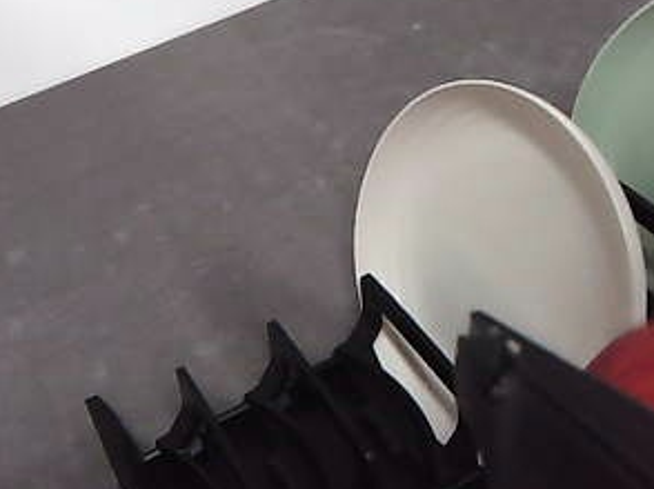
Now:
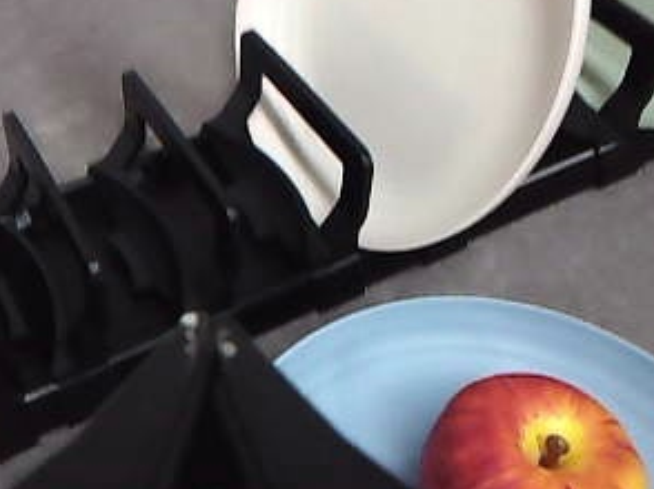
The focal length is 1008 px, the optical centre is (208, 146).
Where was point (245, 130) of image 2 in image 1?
[372, 353]
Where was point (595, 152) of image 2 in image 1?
out of view
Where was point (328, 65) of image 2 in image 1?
[437, 294]
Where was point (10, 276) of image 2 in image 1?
out of view
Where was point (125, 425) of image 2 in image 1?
on the gripper
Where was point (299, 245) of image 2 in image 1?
[427, 464]
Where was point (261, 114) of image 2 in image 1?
[384, 338]
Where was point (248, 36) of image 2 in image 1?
[366, 278]
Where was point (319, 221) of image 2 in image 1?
[442, 441]
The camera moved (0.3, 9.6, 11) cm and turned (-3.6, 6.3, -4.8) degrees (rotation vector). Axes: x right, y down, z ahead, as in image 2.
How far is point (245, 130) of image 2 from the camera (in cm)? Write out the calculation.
Match in image 1: (372, 353)
Lens distortion: small
With the camera's turn undone = (372, 353) rotated by (3.6, -6.3, 4.8) degrees = (244, 294)
Disparity in y = 294 - 130 = 164 px
Pixels from centre = 294 - 146 = 148 px
Depth = (focal length × move down - pixels from centre × move ahead) / disparity = (1008 × 9.6 - 148 × 11) / 164 = (9676.8 - 1628) / 164 = 8048.8 / 164 = 49.1 cm
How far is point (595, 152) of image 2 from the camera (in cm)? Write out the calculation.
Match in image 1: out of view, so can't triangulate
Estimated depth ≈ 47.8 cm
